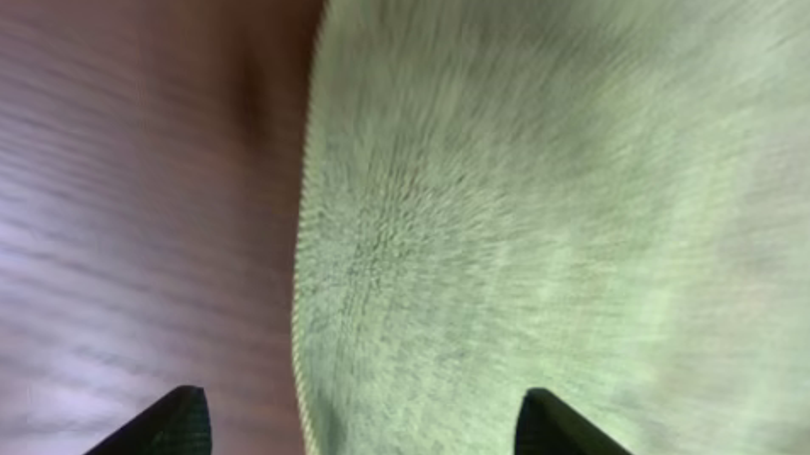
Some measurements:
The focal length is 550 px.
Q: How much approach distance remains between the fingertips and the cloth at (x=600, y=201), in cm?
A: about 9.8 centimetres
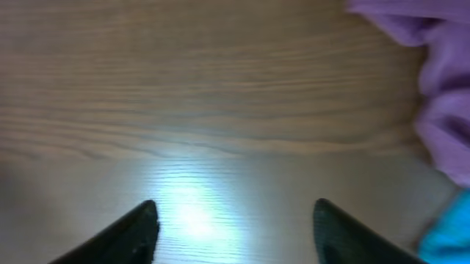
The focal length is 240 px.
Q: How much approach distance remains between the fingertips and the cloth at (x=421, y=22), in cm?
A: about 17.3 centimetres
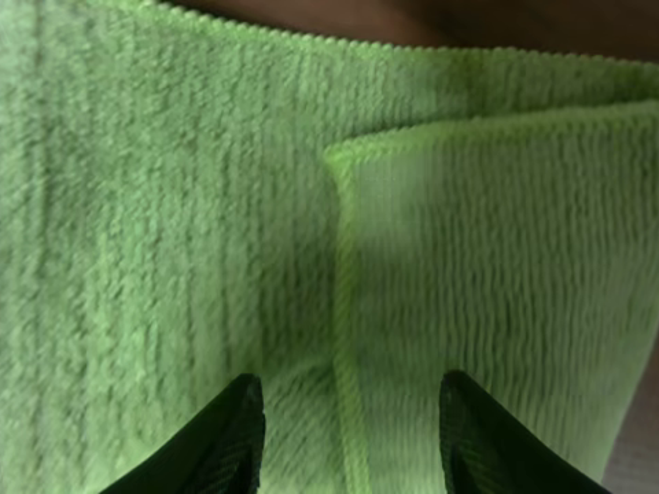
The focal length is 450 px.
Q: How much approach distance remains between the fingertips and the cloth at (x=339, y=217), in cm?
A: about 2.9 centimetres
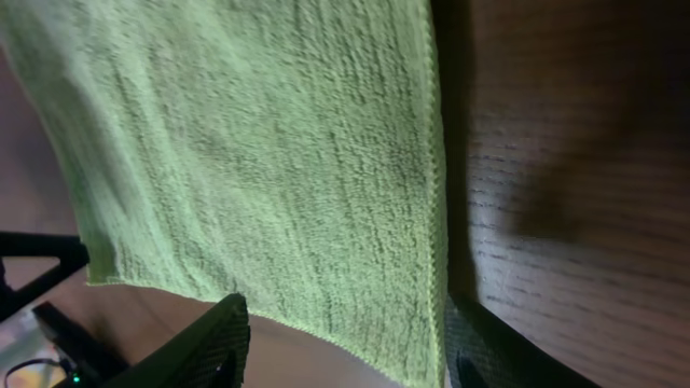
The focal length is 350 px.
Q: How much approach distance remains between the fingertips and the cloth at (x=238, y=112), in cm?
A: about 7.0 centimetres
